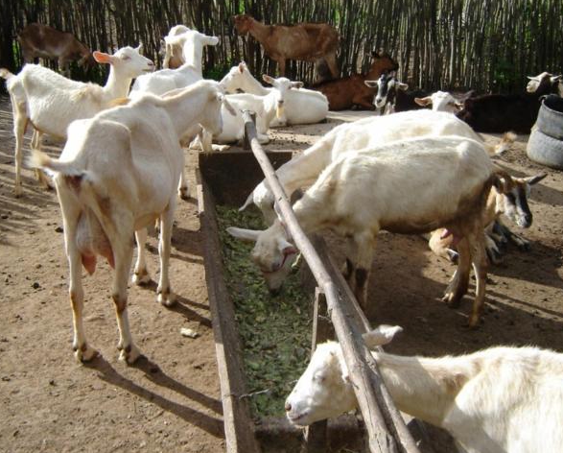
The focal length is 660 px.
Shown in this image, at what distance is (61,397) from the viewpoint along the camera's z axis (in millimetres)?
4829

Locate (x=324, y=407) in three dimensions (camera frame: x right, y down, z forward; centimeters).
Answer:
(24, 99, 359)

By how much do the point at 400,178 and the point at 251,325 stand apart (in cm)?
180

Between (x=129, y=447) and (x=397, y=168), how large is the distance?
3.07 meters

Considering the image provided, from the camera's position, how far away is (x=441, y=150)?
18.9 feet

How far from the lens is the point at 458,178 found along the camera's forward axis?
5676 millimetres

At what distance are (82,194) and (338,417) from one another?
2292mm

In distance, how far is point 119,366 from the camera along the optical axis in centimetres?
521

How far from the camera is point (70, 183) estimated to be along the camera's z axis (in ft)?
14.9

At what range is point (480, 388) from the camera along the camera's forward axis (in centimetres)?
347

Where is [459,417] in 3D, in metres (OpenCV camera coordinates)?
(0.95, 1.01, 3.47)

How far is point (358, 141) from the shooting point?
703cm

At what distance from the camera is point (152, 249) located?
7199mm

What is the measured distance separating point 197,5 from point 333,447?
11.7 meters

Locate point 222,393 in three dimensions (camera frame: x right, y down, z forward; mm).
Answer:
(-350, 1003, 3932)

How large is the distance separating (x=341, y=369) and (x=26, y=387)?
106 inches

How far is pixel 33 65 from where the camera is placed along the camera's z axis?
26.4ft

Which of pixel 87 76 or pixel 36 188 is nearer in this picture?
pixel 36 188

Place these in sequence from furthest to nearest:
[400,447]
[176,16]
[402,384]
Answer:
[176,16]
[402,384]
[400,447]

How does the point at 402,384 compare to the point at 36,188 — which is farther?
the point at 36,188

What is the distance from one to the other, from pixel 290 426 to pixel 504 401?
1402 mm

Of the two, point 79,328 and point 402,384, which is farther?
point 79,328

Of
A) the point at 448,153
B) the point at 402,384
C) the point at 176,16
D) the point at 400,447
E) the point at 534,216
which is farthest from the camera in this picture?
the point at 176,16
